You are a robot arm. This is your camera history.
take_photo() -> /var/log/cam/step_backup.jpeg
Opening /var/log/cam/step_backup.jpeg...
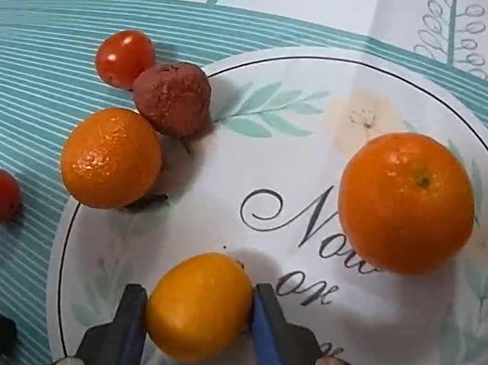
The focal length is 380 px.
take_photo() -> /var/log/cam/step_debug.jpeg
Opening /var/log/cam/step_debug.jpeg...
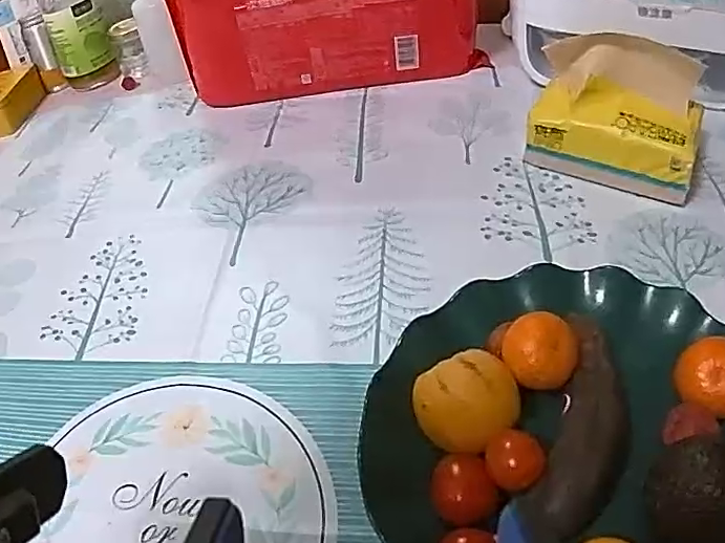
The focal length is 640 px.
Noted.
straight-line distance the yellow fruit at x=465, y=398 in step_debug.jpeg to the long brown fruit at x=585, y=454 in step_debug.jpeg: 6.4 centimetres
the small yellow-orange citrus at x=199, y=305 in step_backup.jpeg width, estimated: 3.5 centimetres
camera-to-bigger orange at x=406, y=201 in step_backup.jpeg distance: 9.3 centimetres
